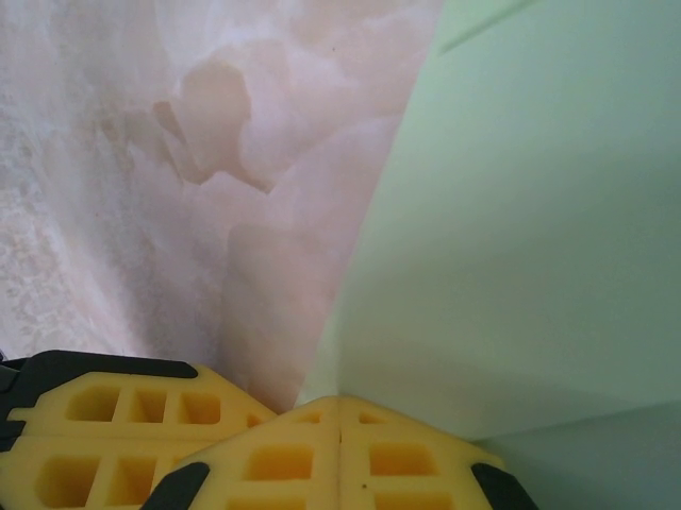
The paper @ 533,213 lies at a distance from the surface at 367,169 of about 3cm.
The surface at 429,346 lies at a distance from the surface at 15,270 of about 33cm.
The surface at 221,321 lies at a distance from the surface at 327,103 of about 7cm.
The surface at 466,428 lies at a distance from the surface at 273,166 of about 6cm.
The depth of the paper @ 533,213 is 5cm.
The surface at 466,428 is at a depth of 7cm.
